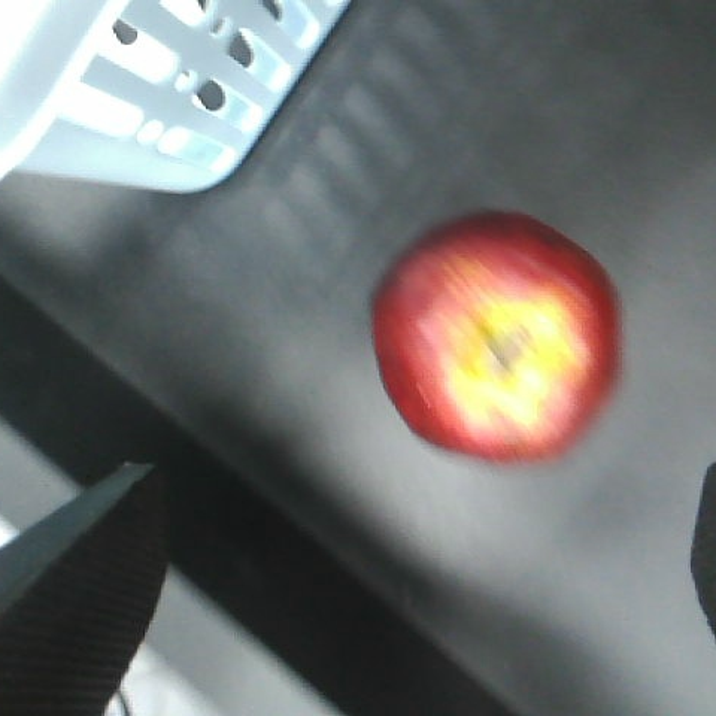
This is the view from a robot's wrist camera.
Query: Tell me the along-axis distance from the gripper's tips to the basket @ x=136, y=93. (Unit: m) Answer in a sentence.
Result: To be level with the basket @ x=136, y=93, the gripper must still advance 0.093 m.
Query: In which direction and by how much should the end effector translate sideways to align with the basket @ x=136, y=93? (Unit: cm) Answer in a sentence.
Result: The sideways correction needed to align the end effector with the basket @ x=136, y=93 is 7.3 cm left.
